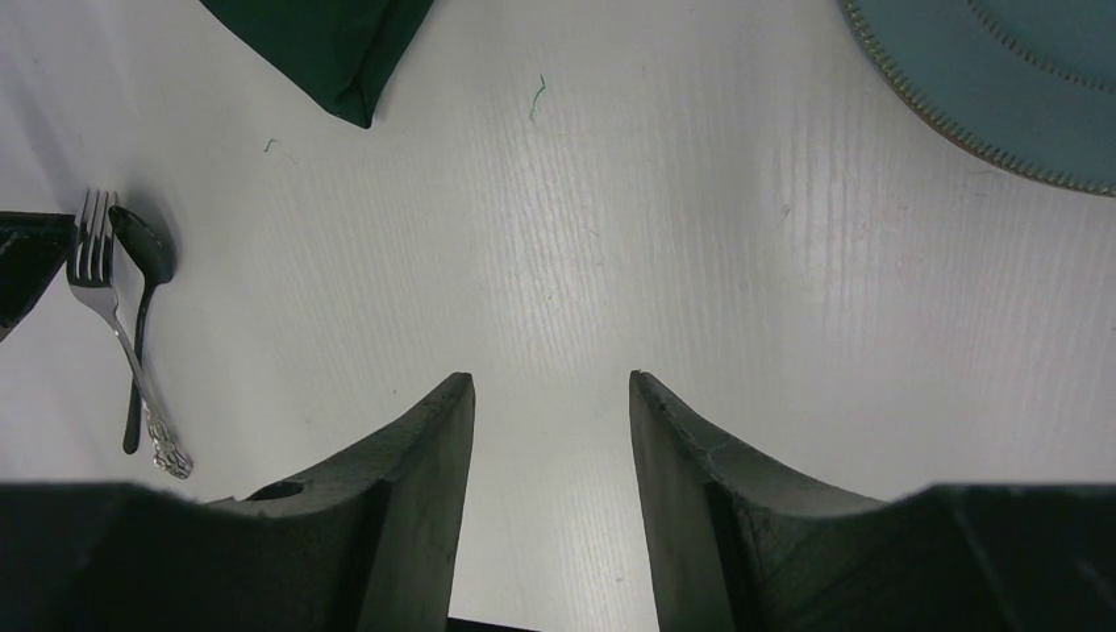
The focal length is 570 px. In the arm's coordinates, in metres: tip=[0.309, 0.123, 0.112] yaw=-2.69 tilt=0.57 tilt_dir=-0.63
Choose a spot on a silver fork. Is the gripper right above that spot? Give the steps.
Silver fork: pixel (91, 257)
Going straight down, the gripper lands at: (622, 267)
Offset right in the picture ≈ -0.288 m
Offset up in the picture ≈ -0.014 m
Picture right, in the arm's axes = (cos(yaw), sin(yaw)) = (cos(-2.69), sin(-2.69)) = (-0.900, -0.436)
Picture up, in the arm's axes = (-sin(yaw), cos(yaw)) = (0.436, -0.900)
Move = offset right * picture right + offset up * picture up = -0.288 * (-0.900, -0.436) + (-0.014) * (0.436, -0.900) = (0.253, 0.138) m
Target = tip + move = (0.309, 0.123) + (0.253, 0.138) = (0.562, 0.261) m
Distance to move = sqrt(0.253^2 + 0.138^2) = 0.288 m
Lined up (within 0.02 m)? 0.288 >= 0.02, so no
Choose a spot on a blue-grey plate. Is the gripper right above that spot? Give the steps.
Blue-grey plate: pixel (998, 66)
Going straight down, the gripper lands at: (622, 267)
Offset right in the picture ≈ 0.112 m
Offset up in the picture ≈ 0.078 m
Picture right, in the arm's axes = (cos(yaw), sin(yaw)) = (cos(-2.69), sin(-2.69)) = (-0.900, -0.436)
Picture up, in the arm's axes = (-sin(yaw), cos(yaw)) = (0.436, -0.900)
Move = offset right * picture right + offset up * picture up = 0.112 * (-0.900, -0.436) + 0.078 * (0.436, -0.900) = (-0.067, -0.119) m
Target = tip + move = (0.309, 0.123) + (-0.067, -0.119) = (0.242, 0.004) m
Distance to move = sqrt((-0.067)^2 + (-0.119)^2) = 0.137 m
Lined up (within 0.02 m)? 0.137 >= 0.02, so no
